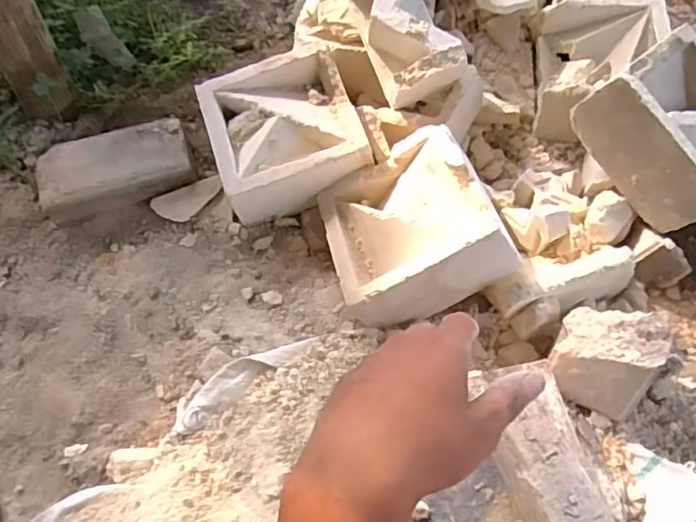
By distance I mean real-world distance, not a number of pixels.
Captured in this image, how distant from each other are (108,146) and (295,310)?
37.0 centimetres

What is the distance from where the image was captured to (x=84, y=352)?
775mm

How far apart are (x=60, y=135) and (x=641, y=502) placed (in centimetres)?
94.5

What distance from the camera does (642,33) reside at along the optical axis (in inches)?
36.39

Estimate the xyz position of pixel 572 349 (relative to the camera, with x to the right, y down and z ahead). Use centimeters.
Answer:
(25.4, 10.0, 68.4)

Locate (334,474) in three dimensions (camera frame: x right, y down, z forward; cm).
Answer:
(-0.6, 8.7, 24.6)

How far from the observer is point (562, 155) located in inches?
36.87

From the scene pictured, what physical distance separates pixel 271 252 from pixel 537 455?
46.9cm

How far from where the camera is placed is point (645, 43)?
3.028 ft

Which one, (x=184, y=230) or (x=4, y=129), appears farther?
(x=4, y=129)

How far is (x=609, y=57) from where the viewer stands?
95.1cm

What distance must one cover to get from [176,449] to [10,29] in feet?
2.038

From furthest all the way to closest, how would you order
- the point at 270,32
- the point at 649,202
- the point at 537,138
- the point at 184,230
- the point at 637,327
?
the point at 270,32 > the point at 537,138 > the point at 184,230 > the point at 649,202 > the point at 637,327

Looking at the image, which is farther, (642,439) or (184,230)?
(184,230)

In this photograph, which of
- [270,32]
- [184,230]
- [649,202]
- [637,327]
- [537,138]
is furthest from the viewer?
[270,32]

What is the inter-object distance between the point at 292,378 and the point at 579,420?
13.31 inches

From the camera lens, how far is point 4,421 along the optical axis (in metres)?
0.735

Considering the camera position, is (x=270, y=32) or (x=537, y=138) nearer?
(x=537, y=138)

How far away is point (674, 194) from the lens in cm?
73.7

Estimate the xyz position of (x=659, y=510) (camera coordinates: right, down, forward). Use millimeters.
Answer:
(332, 266, 643)

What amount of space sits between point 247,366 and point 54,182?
39.7 centimetres

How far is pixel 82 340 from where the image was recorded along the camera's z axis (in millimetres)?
782

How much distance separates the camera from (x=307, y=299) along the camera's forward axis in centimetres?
79.4
